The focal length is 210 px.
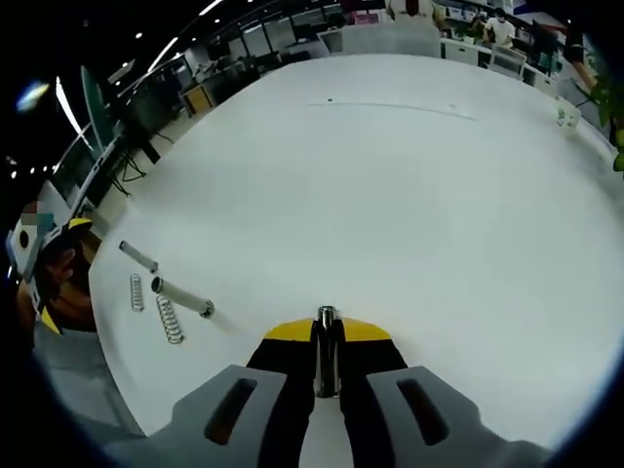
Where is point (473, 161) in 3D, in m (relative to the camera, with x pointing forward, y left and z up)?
(0.173, -0.170, 0.077)

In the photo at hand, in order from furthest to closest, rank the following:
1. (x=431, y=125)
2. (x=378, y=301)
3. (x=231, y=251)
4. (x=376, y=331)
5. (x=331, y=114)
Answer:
1. (x=331, y=114)
2. (x=431, y=125)
3. (x=231, y=251)
4. (x=378, y=301)
5. (x=376, y=331)

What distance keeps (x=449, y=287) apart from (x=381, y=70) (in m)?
0.598

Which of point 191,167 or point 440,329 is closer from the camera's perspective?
point 440,329

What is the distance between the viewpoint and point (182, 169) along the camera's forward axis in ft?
1.104

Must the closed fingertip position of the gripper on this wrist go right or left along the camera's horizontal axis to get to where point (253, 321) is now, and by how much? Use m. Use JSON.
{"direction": "left", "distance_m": 0.053}

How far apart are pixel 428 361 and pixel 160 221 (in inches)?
14.28

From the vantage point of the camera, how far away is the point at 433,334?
0.336 feet

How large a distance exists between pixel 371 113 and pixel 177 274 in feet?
1.101

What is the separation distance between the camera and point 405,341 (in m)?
0.105

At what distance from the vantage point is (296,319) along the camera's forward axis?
13.1 centimetres

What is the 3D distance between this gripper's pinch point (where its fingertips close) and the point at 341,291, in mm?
25

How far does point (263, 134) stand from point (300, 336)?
1.047 ft

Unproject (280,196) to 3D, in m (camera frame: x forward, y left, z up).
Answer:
(0.205, 0.040, 0.034)

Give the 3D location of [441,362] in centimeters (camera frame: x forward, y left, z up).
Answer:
(9.1, -7.4, -8.1)

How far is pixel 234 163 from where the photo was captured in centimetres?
27.6

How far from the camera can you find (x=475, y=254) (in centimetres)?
12.2

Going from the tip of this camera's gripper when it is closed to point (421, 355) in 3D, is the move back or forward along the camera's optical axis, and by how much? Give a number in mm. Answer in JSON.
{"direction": "back", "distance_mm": 28}

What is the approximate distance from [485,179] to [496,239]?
2.86 inches

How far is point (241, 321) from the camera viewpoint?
13.8 centimetres

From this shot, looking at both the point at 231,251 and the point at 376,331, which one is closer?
the point at 376,331

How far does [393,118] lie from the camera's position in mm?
252

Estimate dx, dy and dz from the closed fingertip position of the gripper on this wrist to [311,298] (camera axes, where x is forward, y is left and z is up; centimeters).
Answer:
(1.2, 1.0, 1.4)

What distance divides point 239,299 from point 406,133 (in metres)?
0.259

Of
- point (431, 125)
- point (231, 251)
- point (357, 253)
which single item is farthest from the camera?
point (431, 125)

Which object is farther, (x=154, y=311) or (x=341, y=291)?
(x=154, y=311)

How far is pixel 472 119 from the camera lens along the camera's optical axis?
0.223 meters
